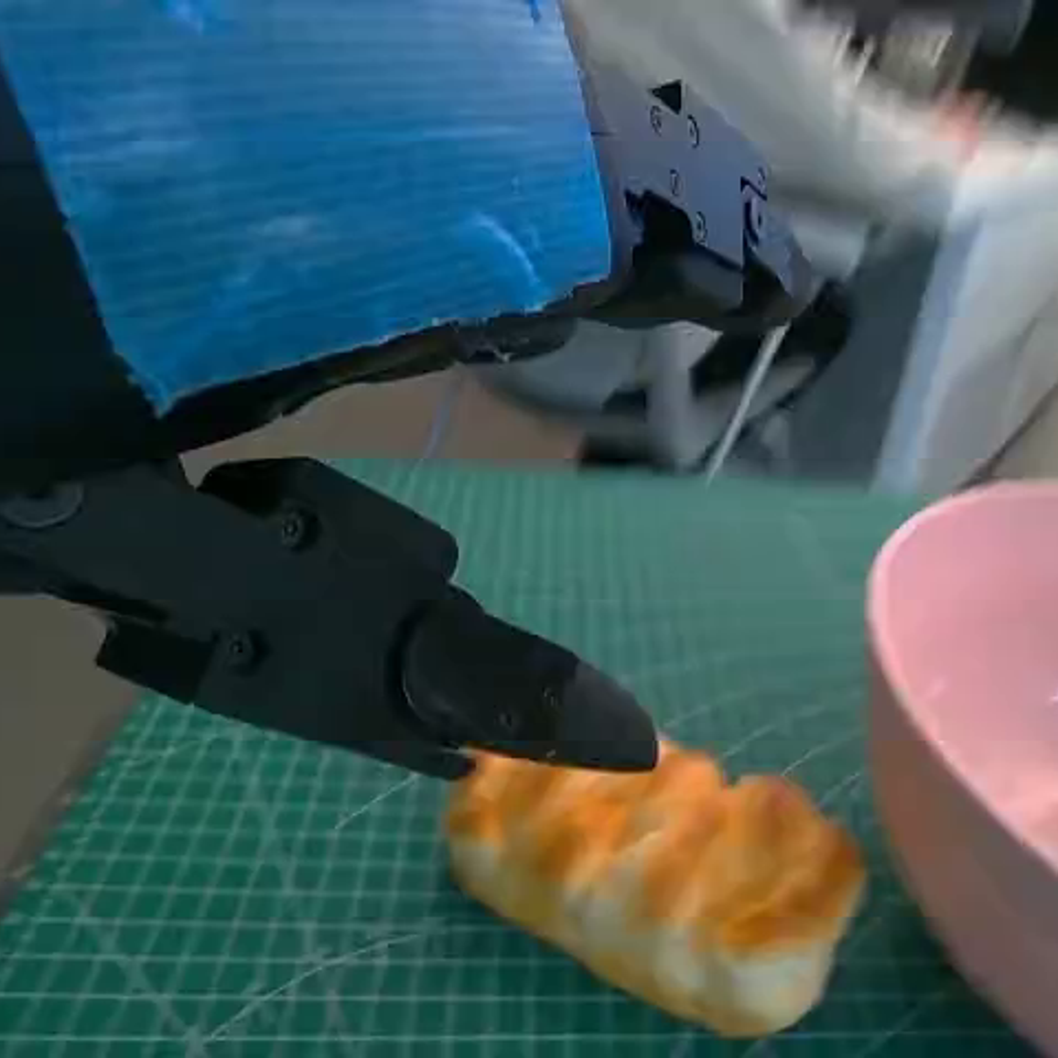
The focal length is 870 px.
Give me a length estimate for the bread. [centimetres] Just the number.
10
Tell me the distance from the viewpoint to the bread. [centimetres] Just the number.
20
How much is the width of the bread in centimetres? Just the number.
6
